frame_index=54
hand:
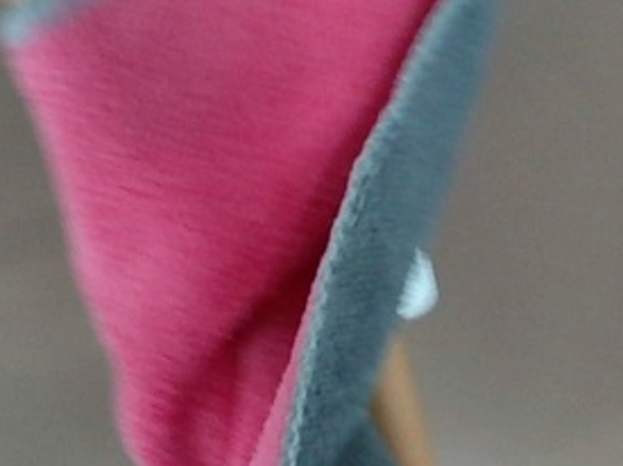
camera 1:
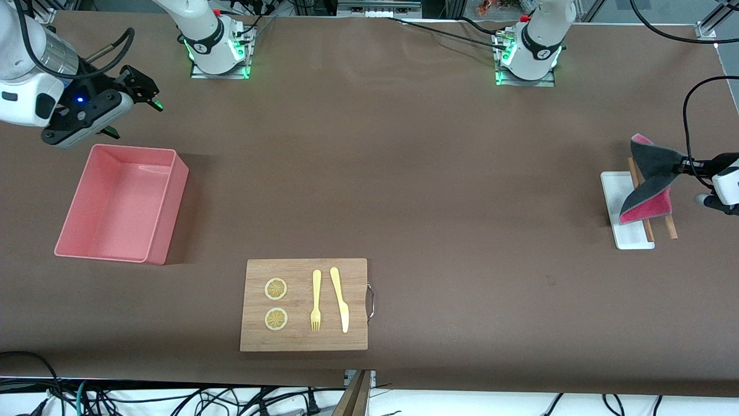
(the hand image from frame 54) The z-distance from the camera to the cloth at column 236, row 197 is 17.3 cm.
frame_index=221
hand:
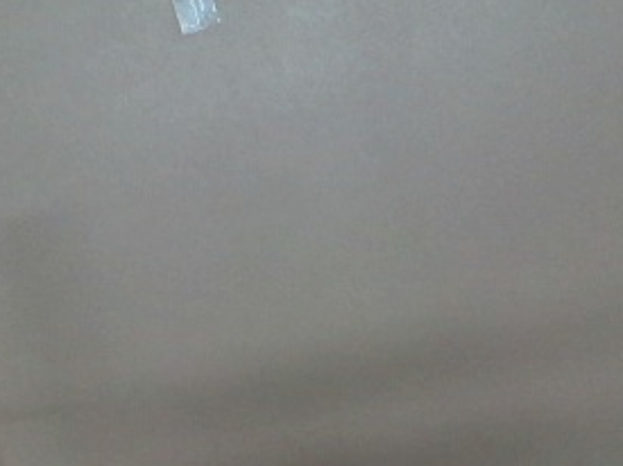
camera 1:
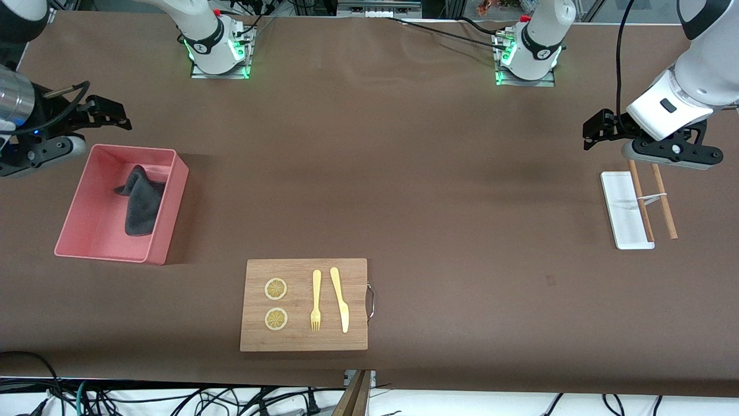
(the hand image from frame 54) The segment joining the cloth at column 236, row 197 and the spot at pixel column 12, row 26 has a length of 5.1 cm.
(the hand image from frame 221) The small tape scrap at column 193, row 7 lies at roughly 53.9 cm from the camera.
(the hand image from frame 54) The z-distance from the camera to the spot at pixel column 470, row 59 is 19.5 cm.
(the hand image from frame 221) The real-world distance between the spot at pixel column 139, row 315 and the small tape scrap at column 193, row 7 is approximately 19.2 cm.
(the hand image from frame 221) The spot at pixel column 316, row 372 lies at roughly 55.4 cm from the camera.
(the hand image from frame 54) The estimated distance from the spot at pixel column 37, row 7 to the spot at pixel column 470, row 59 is 9.2 cm.
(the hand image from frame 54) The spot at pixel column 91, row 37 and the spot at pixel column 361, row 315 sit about 7.2 cm from each other.
